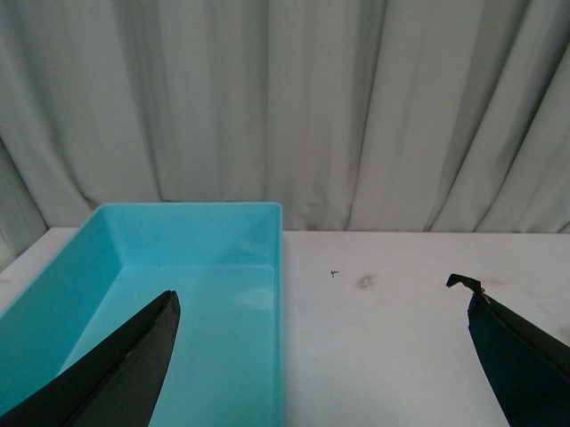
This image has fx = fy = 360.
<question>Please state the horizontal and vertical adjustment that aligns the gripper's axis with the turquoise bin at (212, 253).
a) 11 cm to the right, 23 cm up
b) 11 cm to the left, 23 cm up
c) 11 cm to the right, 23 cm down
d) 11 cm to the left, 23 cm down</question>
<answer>d</answer>
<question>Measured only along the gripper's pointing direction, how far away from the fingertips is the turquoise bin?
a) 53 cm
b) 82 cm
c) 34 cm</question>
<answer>c</answer>
